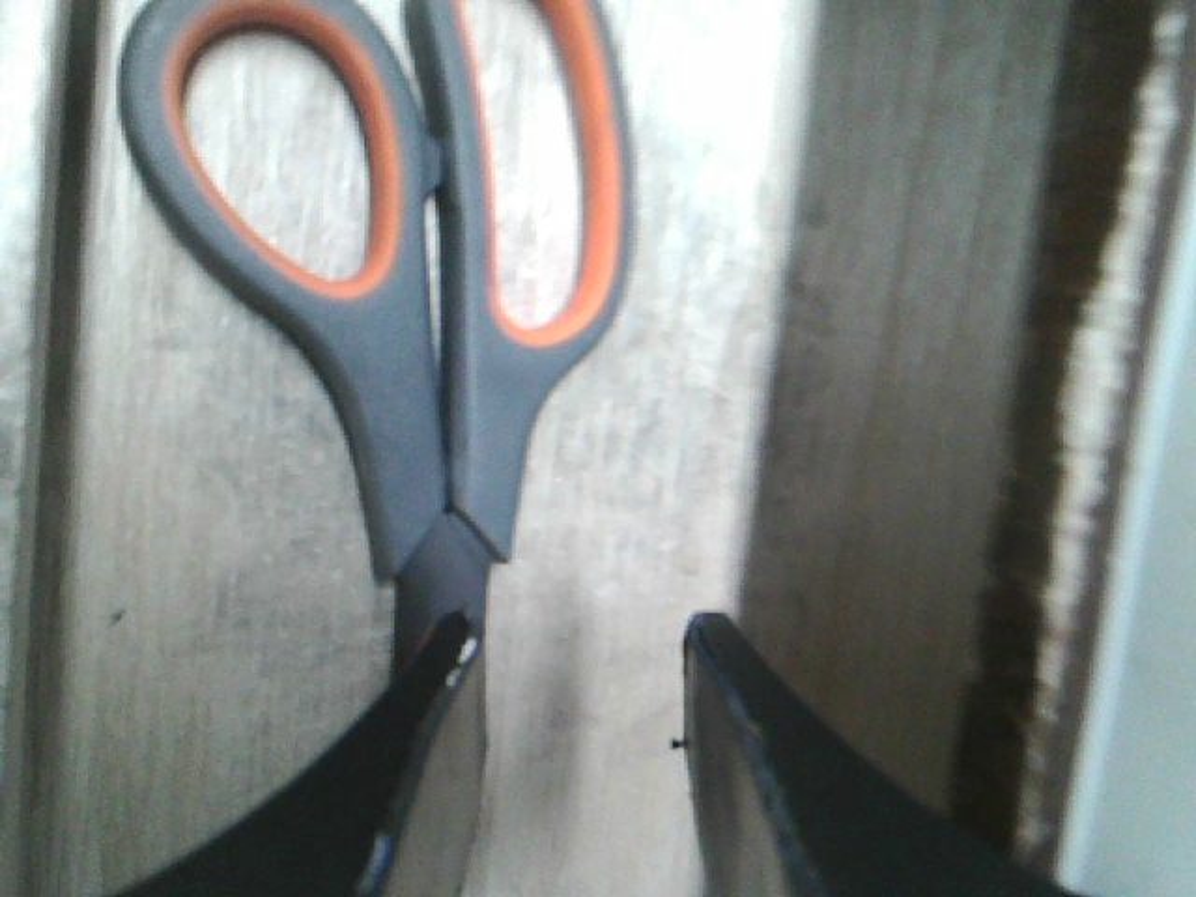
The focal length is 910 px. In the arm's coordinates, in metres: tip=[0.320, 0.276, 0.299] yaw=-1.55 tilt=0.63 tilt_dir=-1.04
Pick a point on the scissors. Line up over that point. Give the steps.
Scissors: at (438, 428)
Spot straight below the gripper: (453, 601)
Gap right in the image ≈ -0.002 m
Gap up in the image ≈ 0.030 m
Image right, in the arm's axes = (cos(yaw), sin(yaw)) = (cos(-1.55), sin(-1.55)) = (0.021, -1.000)
Image up, in the arm's axes = (-sin(yaw), cos(yaw)) = (1.000, 0.021)
Move = gap right × image right + gap up × image up = -0.002 × (0.021, -1.000) + 0.030 × (1.000, 0.021) = (0.030, 0.003) m
Target = tip + move = (0.320, 0.276) + (0.030, 0.003) = (0.350, 0.279) m
Distance to move = √(0.030² + 0.003²) = 0.030 m
Lined up before moving (within 0.02 m)? 0.030 ≥ 0.02, so no
